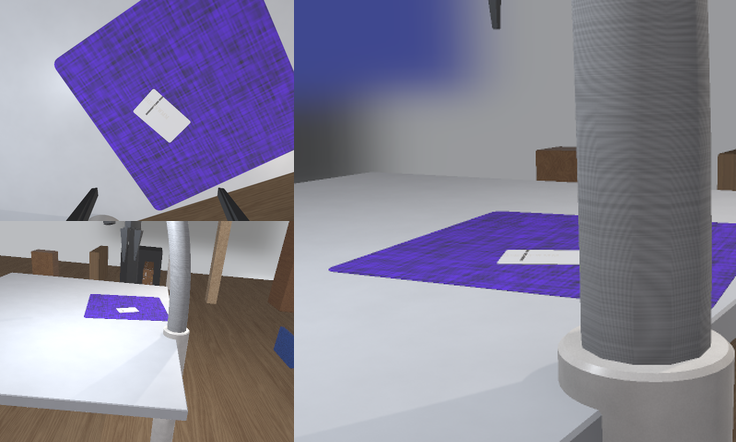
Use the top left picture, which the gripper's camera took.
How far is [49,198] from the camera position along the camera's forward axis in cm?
40.8

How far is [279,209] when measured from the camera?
1090 millimetres

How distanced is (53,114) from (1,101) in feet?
0.303

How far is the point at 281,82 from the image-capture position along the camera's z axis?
0.301 m

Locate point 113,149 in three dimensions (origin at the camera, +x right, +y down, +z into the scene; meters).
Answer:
(-0.060, 0.070, 0.364)

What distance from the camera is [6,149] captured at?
0.387 metres

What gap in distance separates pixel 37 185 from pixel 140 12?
37.3 centimetres

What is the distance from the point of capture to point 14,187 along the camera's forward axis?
0.409 metres

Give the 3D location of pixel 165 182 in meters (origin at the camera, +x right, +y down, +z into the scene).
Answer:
(0.035, 0.135, 0.372)

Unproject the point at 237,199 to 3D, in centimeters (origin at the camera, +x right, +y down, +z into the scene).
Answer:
(51.6, 50.4, 109.9)

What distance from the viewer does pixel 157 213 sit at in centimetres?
39.4

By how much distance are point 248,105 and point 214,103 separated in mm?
56

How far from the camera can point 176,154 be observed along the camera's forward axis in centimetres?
35.3

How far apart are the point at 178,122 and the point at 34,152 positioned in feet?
0.898

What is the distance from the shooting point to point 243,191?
42.58 inches

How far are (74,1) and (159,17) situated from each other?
0.426 ft

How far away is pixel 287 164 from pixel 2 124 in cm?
51.7

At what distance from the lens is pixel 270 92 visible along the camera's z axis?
12.09 inches
